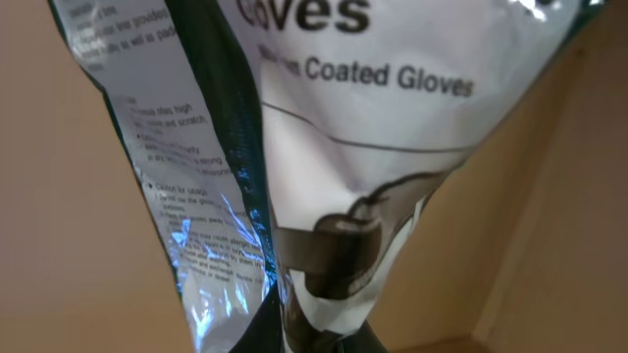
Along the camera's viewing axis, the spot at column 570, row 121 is 24.6 in out.
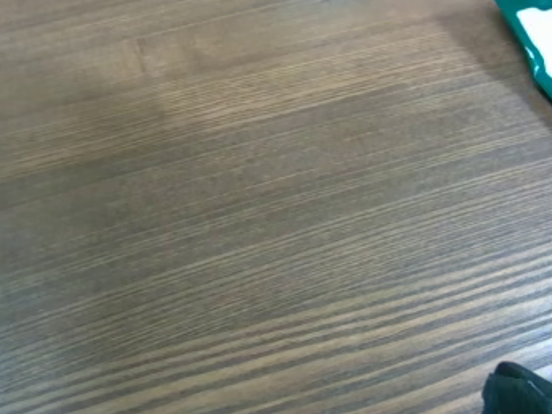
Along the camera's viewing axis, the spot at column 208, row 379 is 8.4 in out.
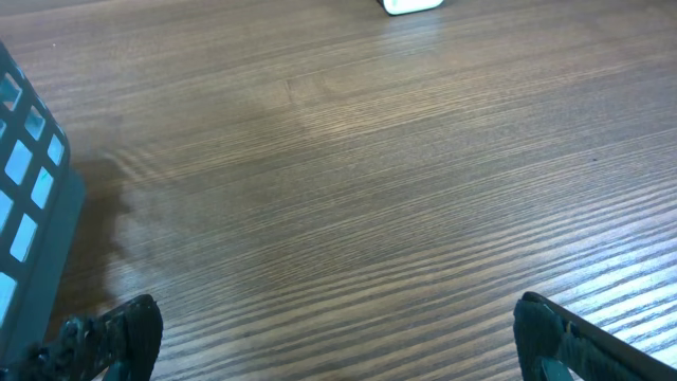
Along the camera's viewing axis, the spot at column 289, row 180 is 10.9 in out.
